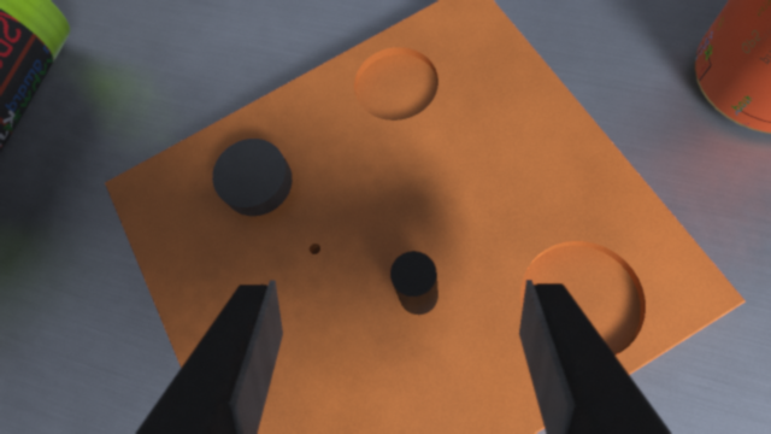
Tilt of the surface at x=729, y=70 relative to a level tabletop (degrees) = 90
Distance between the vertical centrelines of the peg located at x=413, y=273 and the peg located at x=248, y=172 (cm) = 7
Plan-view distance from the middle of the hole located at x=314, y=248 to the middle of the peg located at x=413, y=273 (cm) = 4
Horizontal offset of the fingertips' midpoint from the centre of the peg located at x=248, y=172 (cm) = 8
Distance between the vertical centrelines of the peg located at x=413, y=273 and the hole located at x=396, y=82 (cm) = 8
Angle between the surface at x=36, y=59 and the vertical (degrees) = 13
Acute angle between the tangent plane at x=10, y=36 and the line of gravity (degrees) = 17
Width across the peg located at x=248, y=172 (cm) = 3
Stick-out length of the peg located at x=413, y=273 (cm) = 3
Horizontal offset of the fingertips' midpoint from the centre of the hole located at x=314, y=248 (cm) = 4
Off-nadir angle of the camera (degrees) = 20
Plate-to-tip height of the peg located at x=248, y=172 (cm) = 1
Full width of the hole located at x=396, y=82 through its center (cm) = 3
